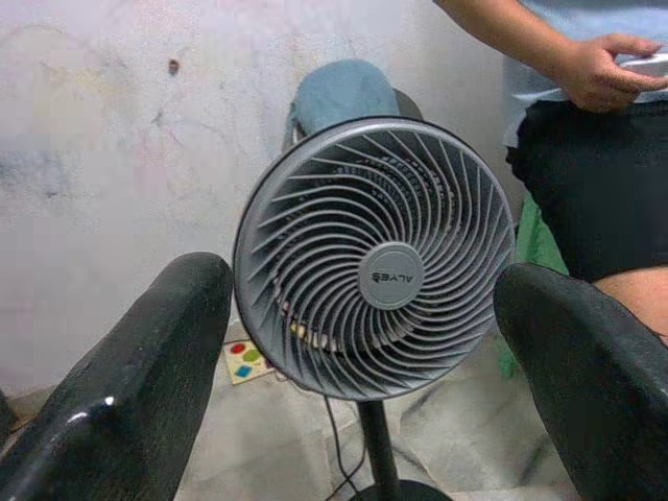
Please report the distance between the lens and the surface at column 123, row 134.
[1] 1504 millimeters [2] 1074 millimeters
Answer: 2
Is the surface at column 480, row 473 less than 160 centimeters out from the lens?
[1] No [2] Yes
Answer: 2
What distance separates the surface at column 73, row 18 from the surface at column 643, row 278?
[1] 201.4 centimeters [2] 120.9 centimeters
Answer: 2
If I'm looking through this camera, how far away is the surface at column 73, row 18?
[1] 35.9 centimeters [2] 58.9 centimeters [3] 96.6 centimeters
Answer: 3
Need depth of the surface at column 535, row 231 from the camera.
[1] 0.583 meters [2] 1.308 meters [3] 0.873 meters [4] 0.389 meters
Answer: 3
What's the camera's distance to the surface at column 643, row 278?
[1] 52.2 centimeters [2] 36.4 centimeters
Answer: 1
